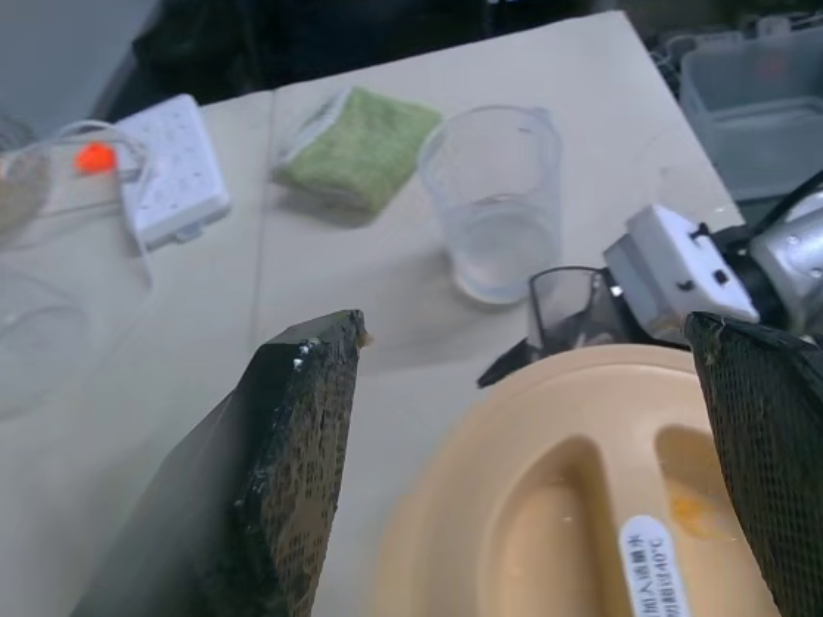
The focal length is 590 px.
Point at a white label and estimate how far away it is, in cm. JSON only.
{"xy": [660, 602], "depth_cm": 11.8}
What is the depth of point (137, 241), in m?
0.496
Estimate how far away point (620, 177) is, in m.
0.483
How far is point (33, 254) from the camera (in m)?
0.533
